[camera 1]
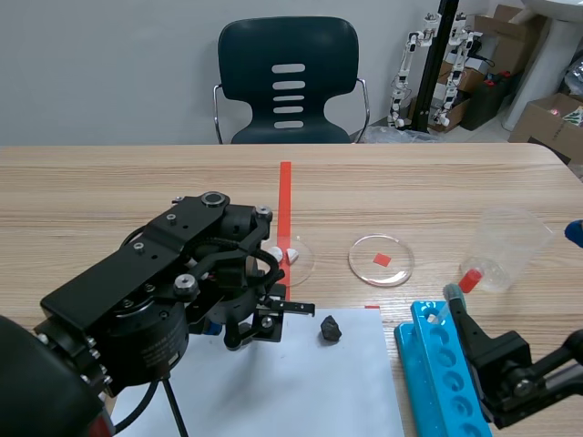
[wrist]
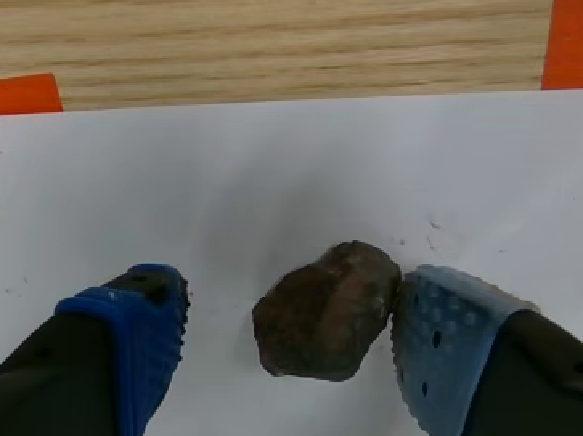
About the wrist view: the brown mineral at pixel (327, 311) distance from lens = 11.8 centimeters
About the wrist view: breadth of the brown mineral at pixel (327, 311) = 2.1 centimeters
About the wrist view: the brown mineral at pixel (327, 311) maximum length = 3.3 centimeters
